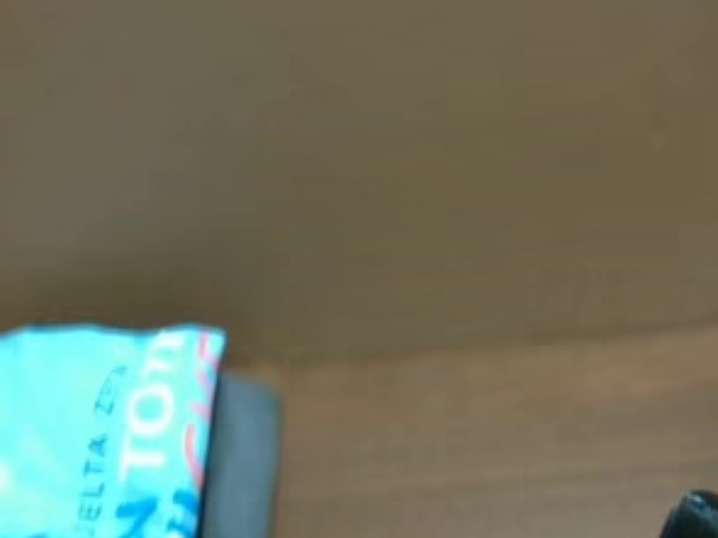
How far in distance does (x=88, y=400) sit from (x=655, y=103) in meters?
0.495

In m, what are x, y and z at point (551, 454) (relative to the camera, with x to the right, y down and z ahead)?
(0.157, 0.152, 0.673)

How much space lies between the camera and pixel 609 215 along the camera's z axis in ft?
2.311

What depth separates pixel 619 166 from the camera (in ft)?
2.216

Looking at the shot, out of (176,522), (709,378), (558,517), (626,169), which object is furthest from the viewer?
(709,378)

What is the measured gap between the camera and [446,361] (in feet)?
2.534

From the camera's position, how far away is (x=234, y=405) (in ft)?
2.139

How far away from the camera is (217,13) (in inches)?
22.04

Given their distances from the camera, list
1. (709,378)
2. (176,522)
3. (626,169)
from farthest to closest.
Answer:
(709,378)
(626,169)
(176,522)

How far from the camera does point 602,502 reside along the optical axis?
24.80 inches

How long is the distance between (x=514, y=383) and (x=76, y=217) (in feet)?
1.372

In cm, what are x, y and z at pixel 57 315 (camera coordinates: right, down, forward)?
(-28.1, 4.3, 71.6)

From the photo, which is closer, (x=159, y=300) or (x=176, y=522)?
(x=176, y=522)

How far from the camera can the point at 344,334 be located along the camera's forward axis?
2.489 feet

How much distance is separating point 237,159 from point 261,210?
5.3 cm

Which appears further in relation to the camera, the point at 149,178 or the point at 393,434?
the point at 393,434

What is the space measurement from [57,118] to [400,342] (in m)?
0.375

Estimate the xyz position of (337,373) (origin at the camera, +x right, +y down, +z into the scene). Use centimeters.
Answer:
(-2.3, 10.0, 76.3)

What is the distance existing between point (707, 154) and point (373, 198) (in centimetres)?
27.9

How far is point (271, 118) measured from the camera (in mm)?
615

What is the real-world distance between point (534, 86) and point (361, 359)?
307 millimetres

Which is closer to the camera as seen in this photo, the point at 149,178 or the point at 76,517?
the point at 76,517

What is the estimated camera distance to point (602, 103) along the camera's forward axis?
640 millimetres
